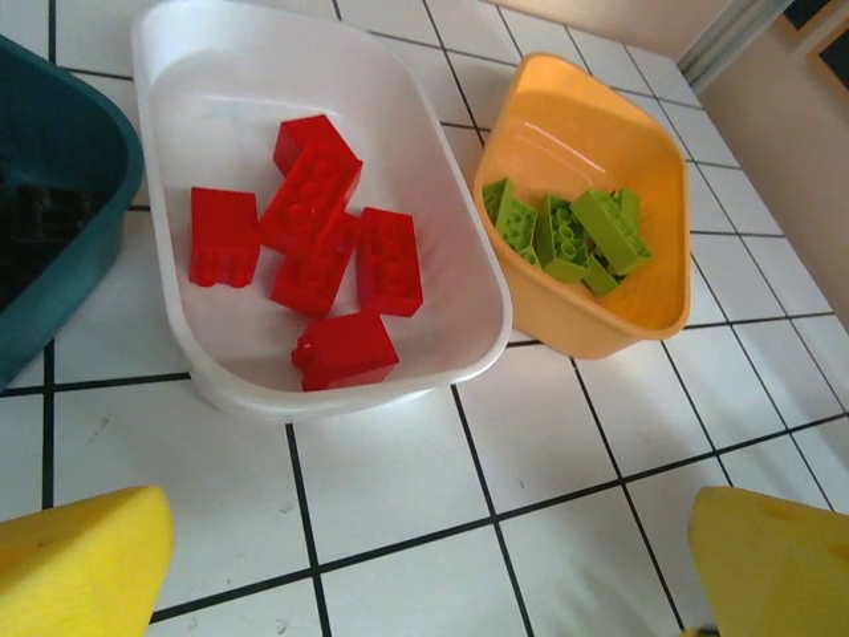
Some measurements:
Question: If the left and right halves of the photo were swapped, would the orange container located at column 567, row 138 end up in the left half?
a: no
b: yes
Answer: b

Question: Turning the photo 90 degrees so its right edge becomes the bottom, would the lime green studded plastic brick located at column 597, row 211 be below or above the gripper?
a: above
b: below
Answer: b

